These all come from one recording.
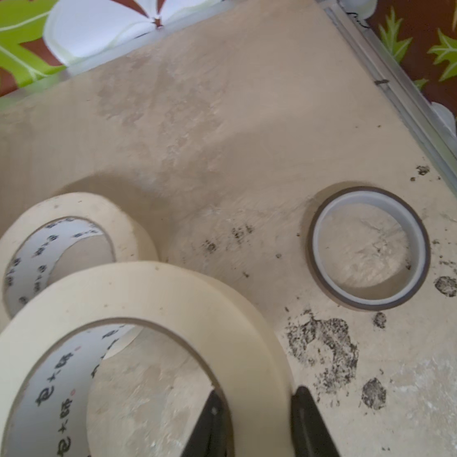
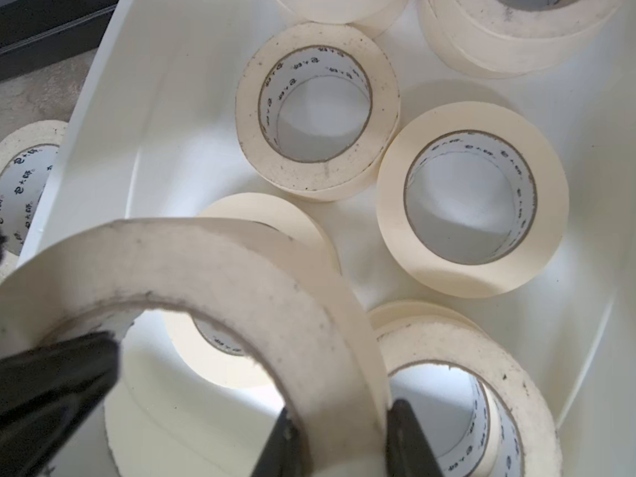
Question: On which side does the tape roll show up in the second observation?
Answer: right

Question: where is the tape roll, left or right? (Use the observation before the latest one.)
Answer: right

